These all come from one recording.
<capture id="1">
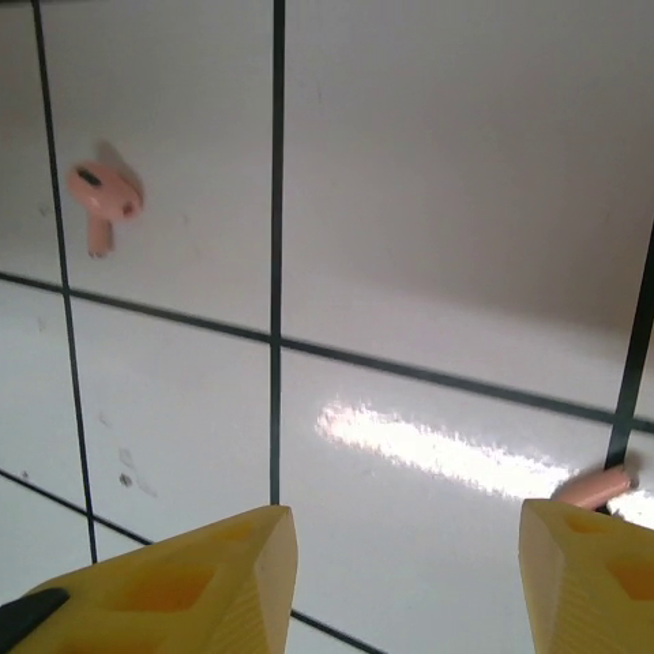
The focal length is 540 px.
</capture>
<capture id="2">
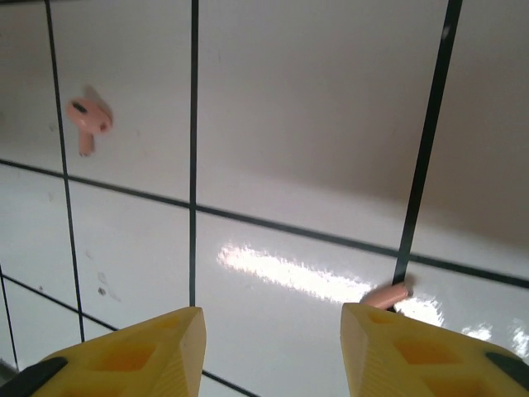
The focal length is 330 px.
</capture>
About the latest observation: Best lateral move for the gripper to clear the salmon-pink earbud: right.
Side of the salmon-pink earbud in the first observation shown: left.
